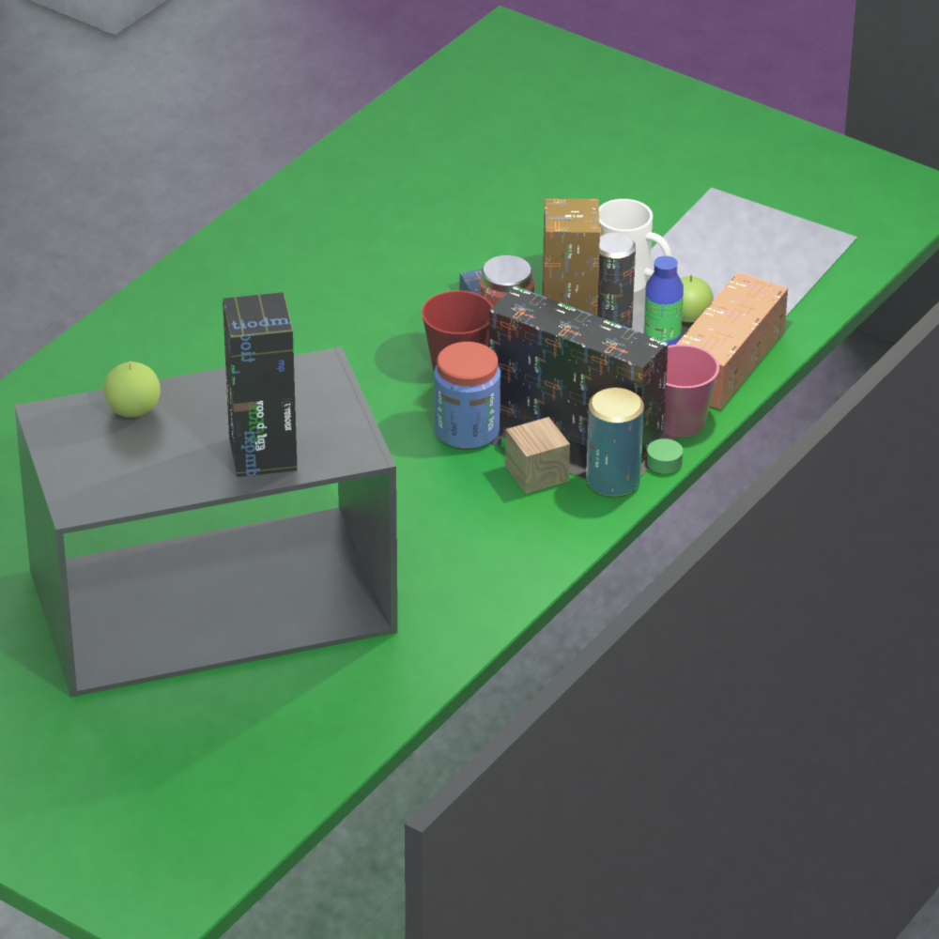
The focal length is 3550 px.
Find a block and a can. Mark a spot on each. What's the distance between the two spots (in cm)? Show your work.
Block: pixel (537, 454), depth ≈ 428.8 cm
Can: pixel (614, 441), depth ≈ 425.6 cm
Difference across the image ≈ 9.3 cm
Depth difference = 428.8 - 425.6 = 3.2 cm
Straight-line distance = sqrt(difference across the image^2 + depth difference^2) = sqrt(9.3^2 + 3.2^2) = 9.8 cm
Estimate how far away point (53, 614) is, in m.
4.055
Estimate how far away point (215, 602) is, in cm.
415.2
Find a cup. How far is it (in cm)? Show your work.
Pixel: (688, 389)
Opposite edges: (689, 436), (694, 346)
Size in the image = sqrt((694 - 689)^2 + (436 - 346)^2) = 90 px
Real size ≈ 11.2 cm
Depth = focal length * real size / size in the image = 3550 * 11.2 / 90 = 441.8 cm
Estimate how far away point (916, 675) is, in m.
4.284
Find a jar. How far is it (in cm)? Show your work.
Pixel: (467, 395)
Opposite edges: (467, 342), (467, 448)
Size in the image = 448 - 342 = 106 px
Real size ≈ 13.1 cm
Depth = focal length * real size / size in the image = 3550 * 13.1 / 106 = 438.7 cm
